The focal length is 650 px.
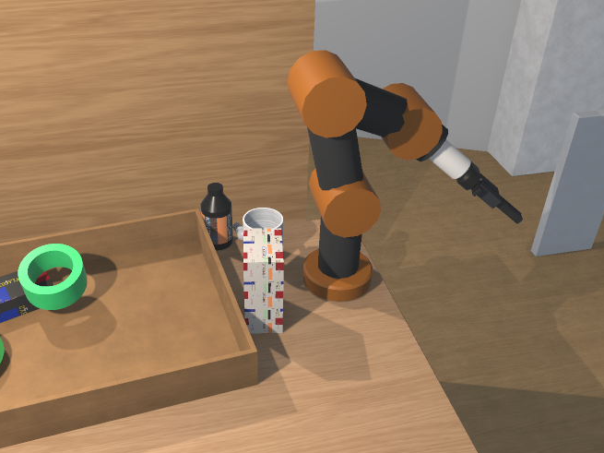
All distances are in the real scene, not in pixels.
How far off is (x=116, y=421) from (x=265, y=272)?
317mm

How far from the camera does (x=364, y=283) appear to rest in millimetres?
1181

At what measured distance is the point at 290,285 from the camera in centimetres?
121.5

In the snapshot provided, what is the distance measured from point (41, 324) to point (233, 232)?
423 millimetres

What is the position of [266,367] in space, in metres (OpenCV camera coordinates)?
(-0.057, 0.228, 1.051)

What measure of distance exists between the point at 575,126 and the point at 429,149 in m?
1.51

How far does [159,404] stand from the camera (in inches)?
38.17

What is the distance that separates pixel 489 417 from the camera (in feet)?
6.88

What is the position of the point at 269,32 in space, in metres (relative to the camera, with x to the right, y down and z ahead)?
(-0.075, -0.447, 1.499)

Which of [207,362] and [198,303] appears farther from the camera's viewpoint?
[198,303]

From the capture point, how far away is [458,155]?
117.6 centimetres

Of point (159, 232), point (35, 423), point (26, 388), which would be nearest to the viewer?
point (35, 423)

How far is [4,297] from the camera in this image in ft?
3.59

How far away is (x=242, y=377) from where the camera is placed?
1000mm

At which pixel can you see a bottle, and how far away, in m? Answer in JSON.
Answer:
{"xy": [218, 216], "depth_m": 1.245}

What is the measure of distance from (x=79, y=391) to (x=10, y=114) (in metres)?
0.81

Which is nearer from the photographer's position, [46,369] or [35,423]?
[35,423]

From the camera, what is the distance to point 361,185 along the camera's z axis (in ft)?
3.49
